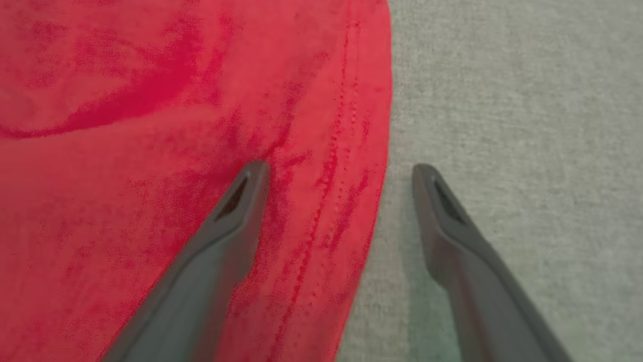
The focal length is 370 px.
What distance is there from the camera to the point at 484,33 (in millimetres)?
137

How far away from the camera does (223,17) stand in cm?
12.2

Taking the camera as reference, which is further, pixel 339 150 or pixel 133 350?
pixel 339 150

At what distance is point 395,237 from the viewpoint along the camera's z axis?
101 mm

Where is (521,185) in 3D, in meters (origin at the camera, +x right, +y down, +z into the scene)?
(0.061, 0.001, 0.109)

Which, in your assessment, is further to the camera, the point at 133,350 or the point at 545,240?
the point at 545,240

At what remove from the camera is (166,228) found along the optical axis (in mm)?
97

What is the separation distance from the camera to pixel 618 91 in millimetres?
127

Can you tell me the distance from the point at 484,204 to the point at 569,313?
1.38 inches

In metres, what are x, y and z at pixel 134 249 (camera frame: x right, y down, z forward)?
(-0.047, 0.017, 0.095)

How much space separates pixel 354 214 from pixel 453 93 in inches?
2.33

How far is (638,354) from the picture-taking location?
90 mm

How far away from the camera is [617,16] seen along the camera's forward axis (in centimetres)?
14.8

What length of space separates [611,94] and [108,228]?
170mm

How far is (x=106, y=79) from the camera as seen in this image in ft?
0.368
